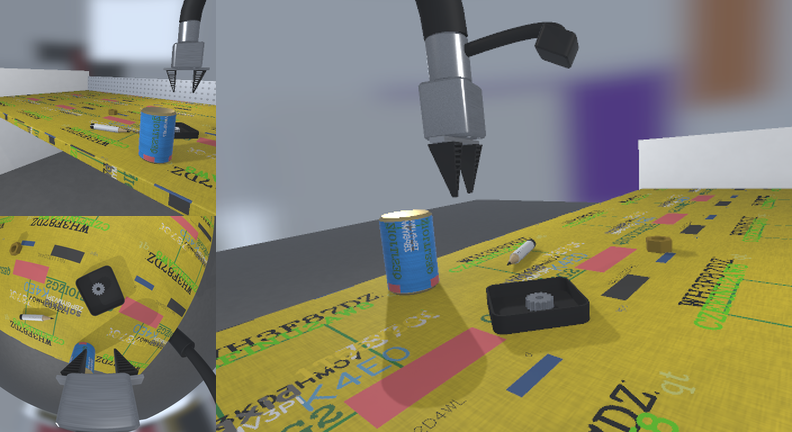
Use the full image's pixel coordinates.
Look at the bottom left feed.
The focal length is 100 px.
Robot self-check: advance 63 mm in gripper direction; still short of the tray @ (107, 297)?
Yes
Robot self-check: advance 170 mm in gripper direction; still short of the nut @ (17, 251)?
No
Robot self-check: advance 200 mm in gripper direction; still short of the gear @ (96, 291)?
No
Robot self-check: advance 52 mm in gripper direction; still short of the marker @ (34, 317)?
Yes
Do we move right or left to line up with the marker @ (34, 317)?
It's left for the marker @ (34, 317).
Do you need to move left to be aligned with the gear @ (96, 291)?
Yes
